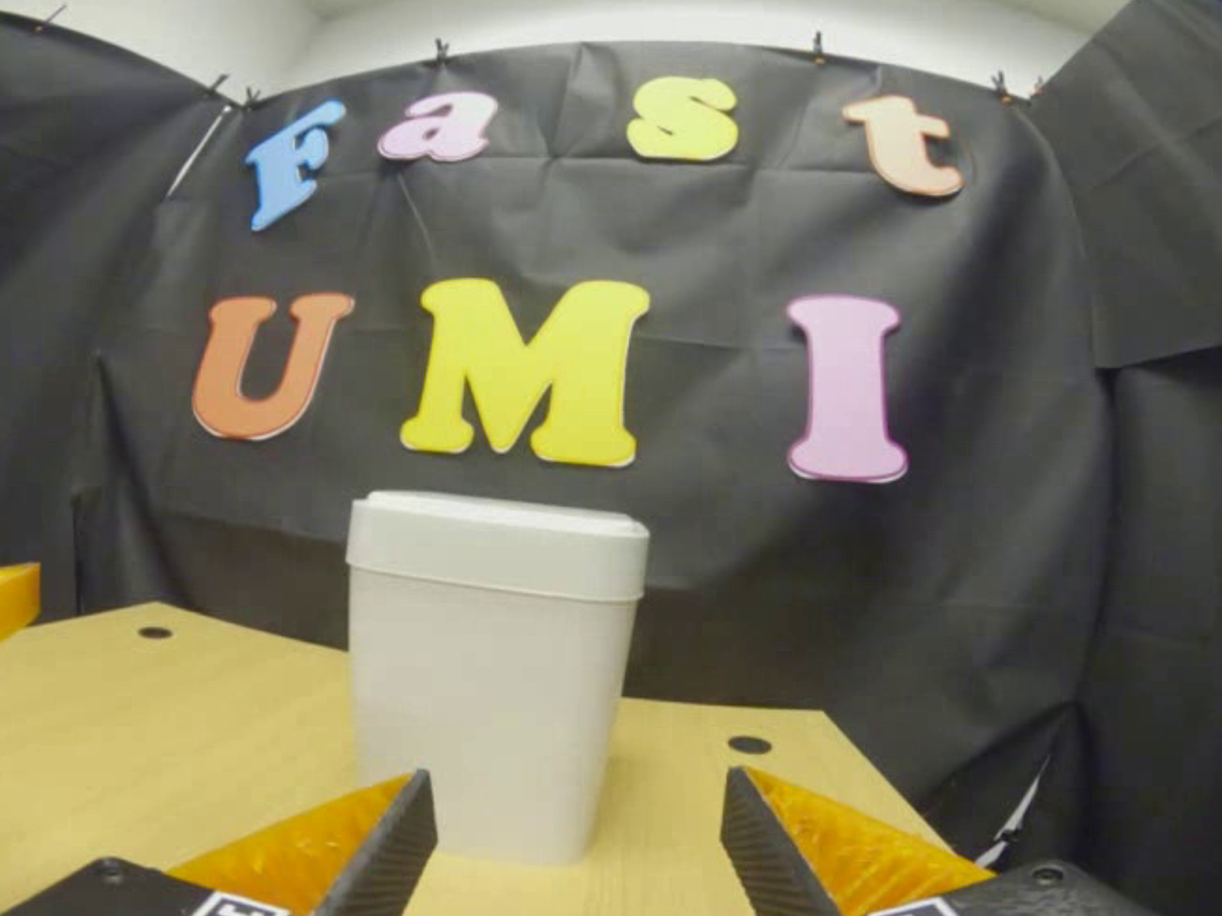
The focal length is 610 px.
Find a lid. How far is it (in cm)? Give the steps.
Location: (502, 545)
Edges: (349, 527), (644, 561)
Apparent size = √((644 - 349)² + (561 - 527)²) = 297 px
Physical size ≈ 18.6 cm
Depth = focal length · physical size / apparent size = 610 · 18.6 / 297 = 38.2 cm
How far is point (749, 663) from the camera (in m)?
0.788
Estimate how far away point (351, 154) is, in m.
0.875
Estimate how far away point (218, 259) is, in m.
0.884
